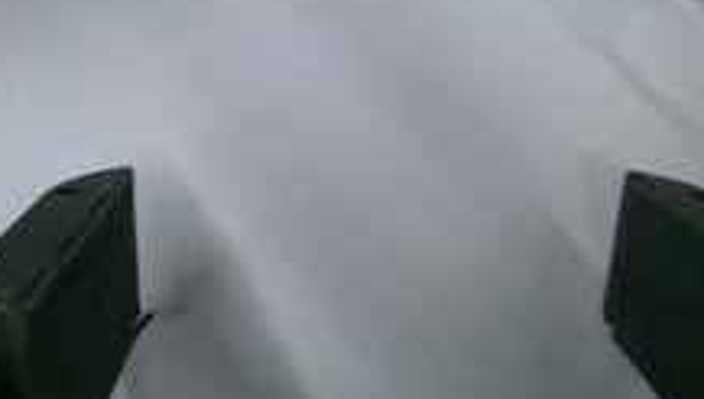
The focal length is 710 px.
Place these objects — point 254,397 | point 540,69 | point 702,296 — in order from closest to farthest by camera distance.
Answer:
point 702,296
point 254,397
point 540,69

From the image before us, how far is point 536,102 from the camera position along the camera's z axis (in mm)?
123

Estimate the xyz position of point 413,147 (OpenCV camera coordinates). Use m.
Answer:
(0.010, -0.009, 0.119)

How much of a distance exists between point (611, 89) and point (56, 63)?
0.324ft

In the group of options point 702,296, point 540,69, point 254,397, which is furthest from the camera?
point 540,69

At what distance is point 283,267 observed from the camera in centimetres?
11.1

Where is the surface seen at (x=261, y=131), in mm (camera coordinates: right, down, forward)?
(-16, -12, 119)

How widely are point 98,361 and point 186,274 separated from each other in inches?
1.28

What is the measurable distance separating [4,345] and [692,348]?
69 mm

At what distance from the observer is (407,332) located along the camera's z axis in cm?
10.7

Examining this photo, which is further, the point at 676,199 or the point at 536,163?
the point at 536,163

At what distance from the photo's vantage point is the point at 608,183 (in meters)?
0.12

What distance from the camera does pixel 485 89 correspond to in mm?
123

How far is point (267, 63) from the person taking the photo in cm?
12.5

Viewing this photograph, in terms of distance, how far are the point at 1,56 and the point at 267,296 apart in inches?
2.67

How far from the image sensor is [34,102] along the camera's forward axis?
0.396 ft

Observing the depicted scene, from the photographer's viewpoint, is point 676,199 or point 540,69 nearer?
point 676,199

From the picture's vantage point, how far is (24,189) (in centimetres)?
11.4

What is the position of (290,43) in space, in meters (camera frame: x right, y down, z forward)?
(-0.011, -0.028, 0.126)

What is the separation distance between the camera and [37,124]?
0.391 ft

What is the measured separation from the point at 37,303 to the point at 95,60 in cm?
7.3

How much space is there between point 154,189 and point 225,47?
0.098ft

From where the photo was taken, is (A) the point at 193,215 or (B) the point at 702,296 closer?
(B) the point at 702,296
